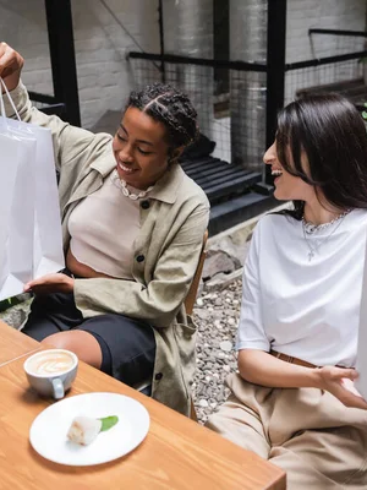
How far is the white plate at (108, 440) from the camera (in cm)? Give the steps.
Endpoints: (29, 429), (149, 429)
Real size ≈ 18.3 cm
Apparent size = 149 − 29 = 120 px
Focal length ≈ 660 px
Distance from the camera = focal length × real size / apparent size = 660 × 18.3 / 120 = 100.7 cm
